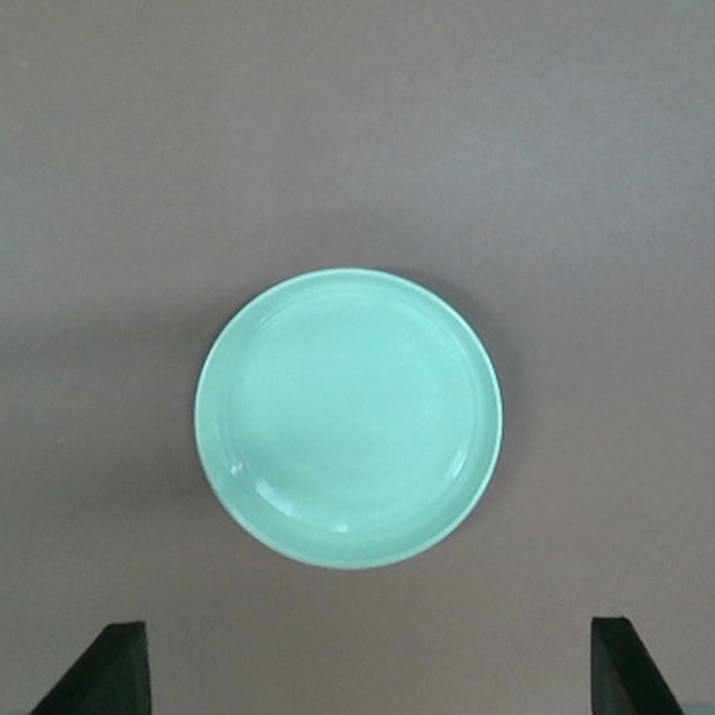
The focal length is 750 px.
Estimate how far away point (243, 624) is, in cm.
53.3
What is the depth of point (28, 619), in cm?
53.0
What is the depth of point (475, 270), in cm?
49.5
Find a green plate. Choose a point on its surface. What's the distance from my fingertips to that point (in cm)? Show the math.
Where the fingertips would meet: at (369, 632), depth ≈ 16.4 cm
Green plate: at (347, 400), depth ≈ 50.5 cm
Forward = object depth - fingertip depth = 50.5 - 16.4 = 34.1 cm
Right of the fingertips ≈ -3.7 cm
Down from the fingertips ≈ -3.3 cm
Distance = √(forward² + right² + down²) = √(34.1² + (-3.7)² + (-3.3)²) = 34.5 cm
